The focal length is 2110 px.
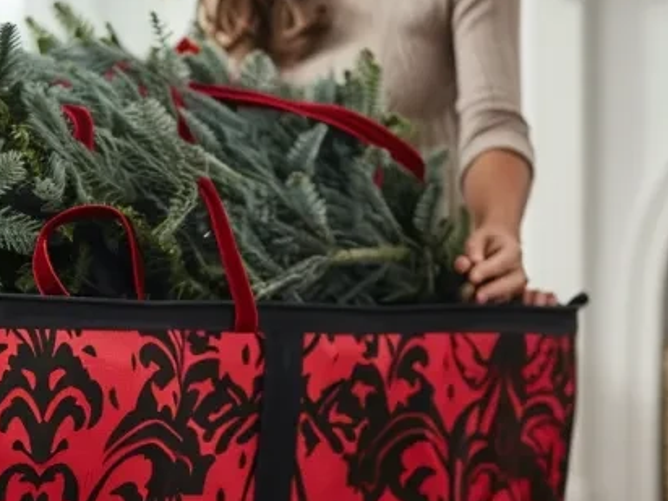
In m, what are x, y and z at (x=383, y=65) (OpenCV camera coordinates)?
(0.05, -0.18, 2.10)

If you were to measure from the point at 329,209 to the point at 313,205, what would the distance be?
44mm

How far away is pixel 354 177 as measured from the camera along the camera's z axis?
1.63 m

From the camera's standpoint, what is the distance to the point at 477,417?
1.60 metres

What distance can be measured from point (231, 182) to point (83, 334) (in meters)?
0.23

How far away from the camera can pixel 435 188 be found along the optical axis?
1.69 meters

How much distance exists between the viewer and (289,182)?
157cm

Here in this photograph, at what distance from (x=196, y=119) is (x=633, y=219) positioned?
2892 mm

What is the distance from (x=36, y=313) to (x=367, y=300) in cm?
34

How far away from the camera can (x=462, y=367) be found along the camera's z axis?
1.59 meters

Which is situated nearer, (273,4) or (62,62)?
(62,62)

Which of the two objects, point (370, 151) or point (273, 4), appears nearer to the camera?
point (370, 151)

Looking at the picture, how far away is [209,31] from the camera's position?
216cm

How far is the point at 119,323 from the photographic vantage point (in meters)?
1.37

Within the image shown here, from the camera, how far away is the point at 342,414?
1488 mm

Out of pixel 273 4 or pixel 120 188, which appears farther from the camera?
pixel 273 4

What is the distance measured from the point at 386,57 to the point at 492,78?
12 cm

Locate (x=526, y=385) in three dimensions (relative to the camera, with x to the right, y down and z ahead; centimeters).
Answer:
(15, 10, 165)

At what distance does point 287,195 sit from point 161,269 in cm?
13

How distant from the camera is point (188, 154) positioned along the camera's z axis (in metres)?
1.51

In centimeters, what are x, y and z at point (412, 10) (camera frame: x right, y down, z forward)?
(8, -24, 209)
